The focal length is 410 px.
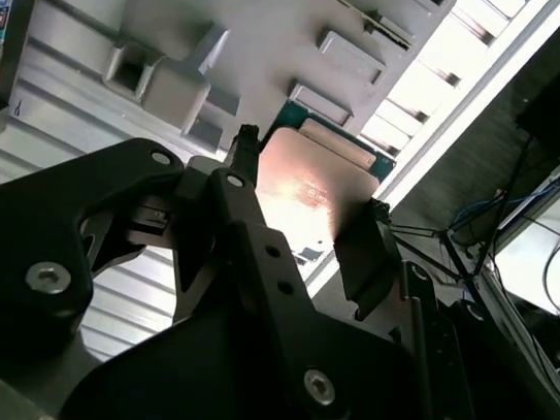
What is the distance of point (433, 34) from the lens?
0.333 meters

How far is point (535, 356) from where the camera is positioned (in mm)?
1085

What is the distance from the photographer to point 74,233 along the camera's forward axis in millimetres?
73

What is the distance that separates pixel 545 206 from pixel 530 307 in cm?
50.7

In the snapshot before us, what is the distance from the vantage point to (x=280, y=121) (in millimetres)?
136

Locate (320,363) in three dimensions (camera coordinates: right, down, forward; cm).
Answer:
(0.6, 2.5, 6.6)

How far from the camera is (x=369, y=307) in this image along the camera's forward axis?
126mm

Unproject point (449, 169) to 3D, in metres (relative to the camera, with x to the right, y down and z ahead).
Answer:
(0.561, -0.133, 1.362)

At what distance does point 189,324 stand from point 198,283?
0.024m

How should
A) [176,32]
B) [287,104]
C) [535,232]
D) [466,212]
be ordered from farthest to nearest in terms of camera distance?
[466,212] > [535,232] > [176,32] > [287,104]

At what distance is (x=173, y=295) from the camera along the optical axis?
0.496 m

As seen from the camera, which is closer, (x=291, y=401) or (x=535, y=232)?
(x=291, y=401)

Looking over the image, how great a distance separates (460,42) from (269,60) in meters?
0.158

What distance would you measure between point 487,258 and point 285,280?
4.069ft

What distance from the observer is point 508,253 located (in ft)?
4.475

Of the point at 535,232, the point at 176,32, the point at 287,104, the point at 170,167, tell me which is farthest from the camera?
the point at 535,232

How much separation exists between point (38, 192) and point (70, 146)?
352mm

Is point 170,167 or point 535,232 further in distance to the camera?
point 535,232

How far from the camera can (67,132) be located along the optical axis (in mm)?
379

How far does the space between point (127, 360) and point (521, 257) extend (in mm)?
1562

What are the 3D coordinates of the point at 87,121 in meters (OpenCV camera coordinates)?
(-0.178, -0.082, 0.374)

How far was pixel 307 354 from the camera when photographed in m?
0.066
